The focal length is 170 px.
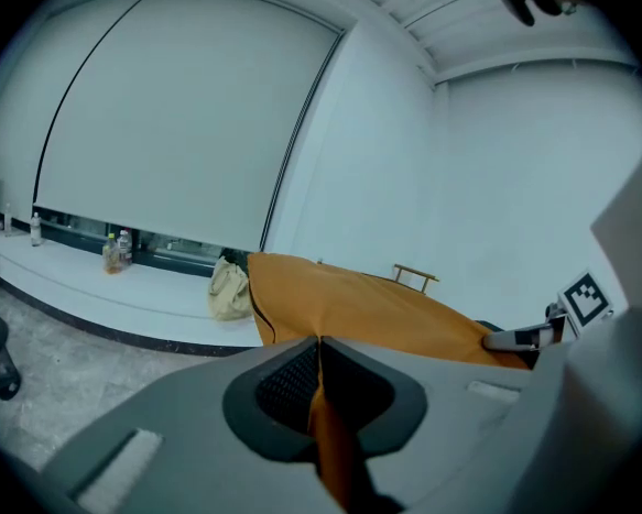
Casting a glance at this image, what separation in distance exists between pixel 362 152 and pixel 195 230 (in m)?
1.03

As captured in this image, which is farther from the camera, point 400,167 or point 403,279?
point 403,279

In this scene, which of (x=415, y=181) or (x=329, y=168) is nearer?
(x=329, y=168)

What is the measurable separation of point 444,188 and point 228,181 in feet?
4.81

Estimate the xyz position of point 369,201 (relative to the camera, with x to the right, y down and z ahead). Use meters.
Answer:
(0.297, -0.340, 0.975)

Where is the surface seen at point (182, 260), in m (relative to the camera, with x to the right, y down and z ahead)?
(-0.899, 0.018, 0.898)

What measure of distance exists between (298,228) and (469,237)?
109.9cm

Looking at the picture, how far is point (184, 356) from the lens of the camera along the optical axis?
687mm

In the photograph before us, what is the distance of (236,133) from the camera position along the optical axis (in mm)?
711

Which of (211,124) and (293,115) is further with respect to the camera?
(293,115)

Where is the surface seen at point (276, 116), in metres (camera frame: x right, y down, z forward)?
(-0.251, -0.805, 0.769)

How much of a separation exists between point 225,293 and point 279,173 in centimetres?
68.6

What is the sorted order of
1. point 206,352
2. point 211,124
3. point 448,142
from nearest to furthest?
point 211,124
point 206,352
point 448,142

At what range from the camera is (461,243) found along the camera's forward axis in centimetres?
92.5

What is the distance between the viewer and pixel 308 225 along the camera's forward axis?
0.85 meters

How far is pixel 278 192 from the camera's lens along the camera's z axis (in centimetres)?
87.9

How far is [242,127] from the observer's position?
28.14 inches

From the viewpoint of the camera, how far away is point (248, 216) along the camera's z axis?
855 mm

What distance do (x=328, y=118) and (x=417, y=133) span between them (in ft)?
2.69

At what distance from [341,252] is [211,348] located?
0.93 m

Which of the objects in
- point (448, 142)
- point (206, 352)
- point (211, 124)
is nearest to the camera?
point (211, 124)

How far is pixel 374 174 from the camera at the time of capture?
949 millimetres

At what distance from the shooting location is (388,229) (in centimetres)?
109.4
